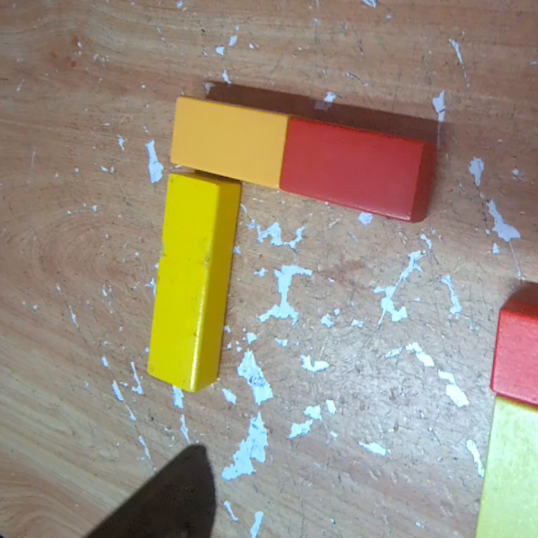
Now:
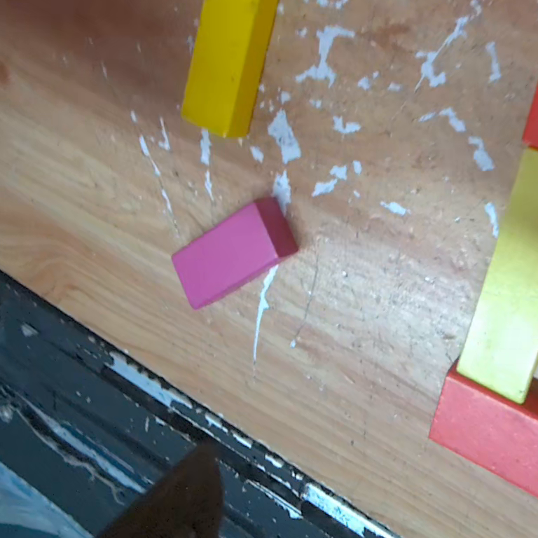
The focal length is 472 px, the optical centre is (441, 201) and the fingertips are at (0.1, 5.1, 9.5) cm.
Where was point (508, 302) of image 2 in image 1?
out of view
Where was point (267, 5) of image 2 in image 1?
[222, 252]
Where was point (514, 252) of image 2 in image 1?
[502, 501]
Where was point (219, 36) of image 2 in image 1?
[177, 292]
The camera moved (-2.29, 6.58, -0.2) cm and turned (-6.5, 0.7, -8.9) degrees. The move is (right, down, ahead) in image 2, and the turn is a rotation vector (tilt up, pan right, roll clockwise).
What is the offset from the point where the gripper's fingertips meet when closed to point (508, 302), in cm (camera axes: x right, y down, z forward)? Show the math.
Same point in image 1: out of view, so can't triangulate
Depth ~ 18.2 cm
Right of the camera ~ 2.6 cm
Down from the camera ~ 3.7 cm
From the fingertips = (right, down, depth) - fingertips = (2.6, 3.7, 18.2) - (0.1, 5.1, 9.5) = (2.5, -1.4, 8.7) cm
Between the fingers? no
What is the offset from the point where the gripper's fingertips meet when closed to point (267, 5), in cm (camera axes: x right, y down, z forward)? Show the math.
Same point in image 1: (222, 252)
Lens distortion: small, but non-square pixels can throw off triangulation
Depth ~ 21.6 cm
Right of the camera ~ -7.9 cm
Down from the camera ~ -8.3 cm
From the fingertips = (right, down, depth) - fingertips = (-7.9, -8.3, 21.6) - (0.1, 5.1, 9.5) = (-8.0, -13.4, 12.1) cm
Between the fingers? no
